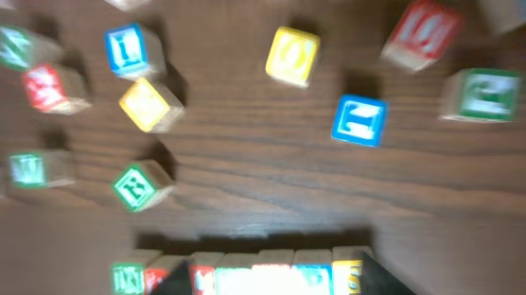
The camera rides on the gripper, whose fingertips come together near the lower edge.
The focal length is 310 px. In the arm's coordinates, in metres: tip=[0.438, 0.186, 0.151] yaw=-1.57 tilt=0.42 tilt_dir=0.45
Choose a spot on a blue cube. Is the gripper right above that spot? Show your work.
Blue cube: pixel (359, 124)
Going straight down, the gripper lands at: (304, 202)
Offset right in the image: about 0.038 m
Offset up in the image: about 0.059 m
Image right, in the arm's axes = (cos(yaw), sin(yaw)) = (cos(-1.57), sin(-1.57)) = (0.001, -1.000)
Image up, in the arm's axes = (-sin(yaw), cos(yaw)) = (1.000, 0.001)
Move = offset right * image right + offset up * image up = 0.038 * (0.001, -1.000) + 0.059 * (1.000, 0.001) = (0.059, -0.038) m
Goal = tip + move = (0.438, 0.186) + (0.059, -0.038) = (0.497, 0.148) m
Distance to move = sqrt(0.059^2 + (-0.038)^2) = 0.070 m
Lined up (within 0.02 m)? 0.070 >= 0.02, so no
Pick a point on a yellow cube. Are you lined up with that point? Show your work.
Yellow cube: pixel (152, 107)
Going straight down, the gripper lands at: (304, 202)
Offset right in the image: about -0.113 m
Offset up in the image: about 0.074 m
Image right, in the arm's axes = (cos(yaw), sin(yaw)) = (cos(-1.57), sin(-1.57)) = (0.001, -1.000)
Image up, in the arm's axes = (-sin(yaw), cos(yaw)) = (1.000, 0.001)
Move = offset right * image right + offset up * image up = -0.113 * (0.001, -1.000) + 0.074 * (1.000, 0.001) = (0.074, 0.113) m
Goal = tip + move = (0.438, 0.186) + (0.074, 0.113) = (0.512, 0.299) m
Distance to move = sqrt(0.074^2 + 0.113^2) = 0.135 m
Lined up (within 0.02 m)? 0.135 >= 0.02, so no
